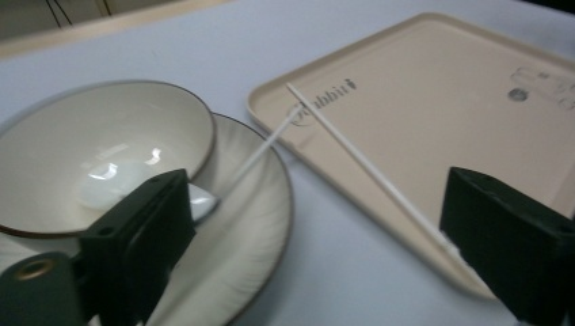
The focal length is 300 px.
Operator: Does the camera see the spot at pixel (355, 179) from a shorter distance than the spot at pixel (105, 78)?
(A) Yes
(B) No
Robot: (A) Yes
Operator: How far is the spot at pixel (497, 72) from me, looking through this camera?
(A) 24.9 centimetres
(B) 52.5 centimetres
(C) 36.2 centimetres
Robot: (C) 36.2 centimetres
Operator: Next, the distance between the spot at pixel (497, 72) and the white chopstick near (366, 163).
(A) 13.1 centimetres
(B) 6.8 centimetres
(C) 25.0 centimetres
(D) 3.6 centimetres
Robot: (C) 25.0 centimetres
